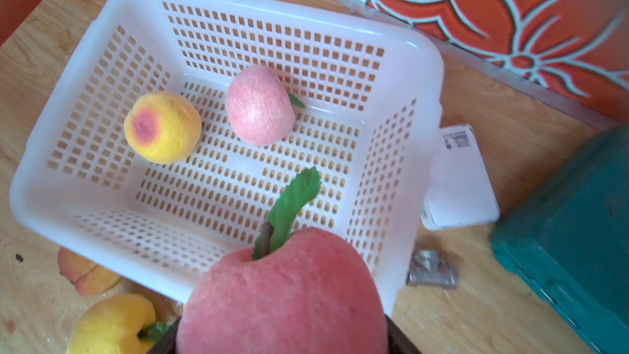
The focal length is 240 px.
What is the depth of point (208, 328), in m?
0.07
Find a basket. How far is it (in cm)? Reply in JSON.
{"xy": [152, 220], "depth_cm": 30.5}
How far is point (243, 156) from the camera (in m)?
0.32
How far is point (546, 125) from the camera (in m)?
0.29
